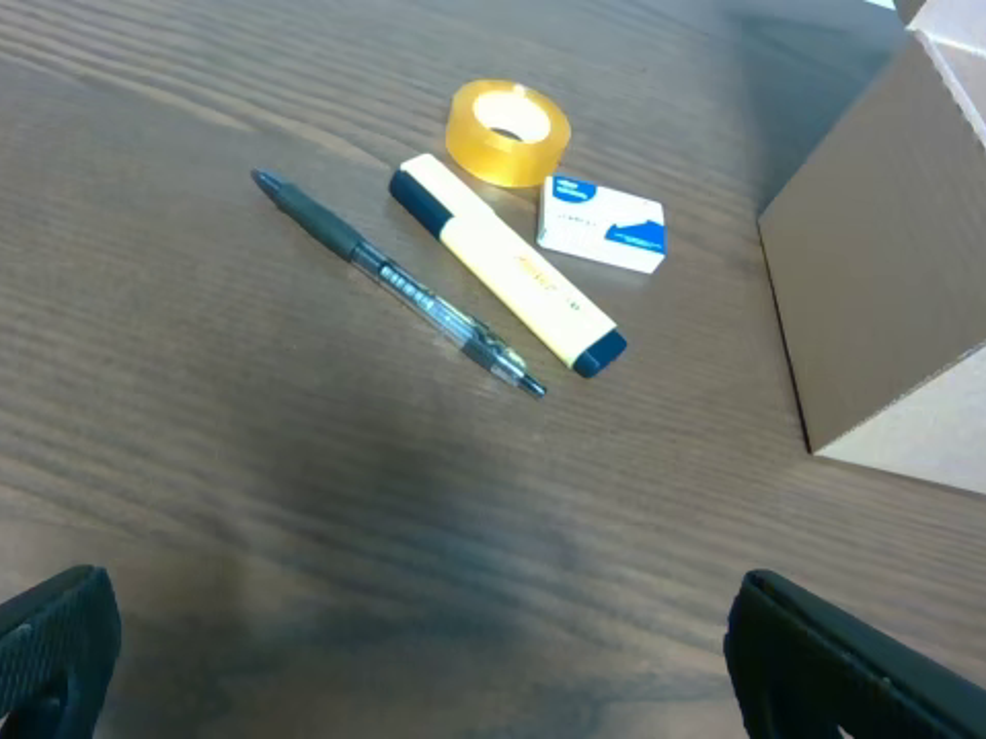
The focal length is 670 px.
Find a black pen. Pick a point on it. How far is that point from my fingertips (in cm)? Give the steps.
Where the fingertips would meet: pixel (412, 606), depth ≈ 9.5 cm
Black pen: pixel (333, 232), depth ≈ 25.5 cm
Ahead = object depth − fingertip depth = 25.5 − 9.5 = 16.0 cm
Right of the fingertips ≈ -3.2 cm
Down from the fingertips ≈ -8.6 cm
Straight-line distance = √(ahead² + right² + down²) = √(16.0² + (-3.2)² + (-8.6)²) = 18.4 cm
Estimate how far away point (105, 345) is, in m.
0.218
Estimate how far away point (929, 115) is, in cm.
22.9
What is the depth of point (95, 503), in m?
0.191
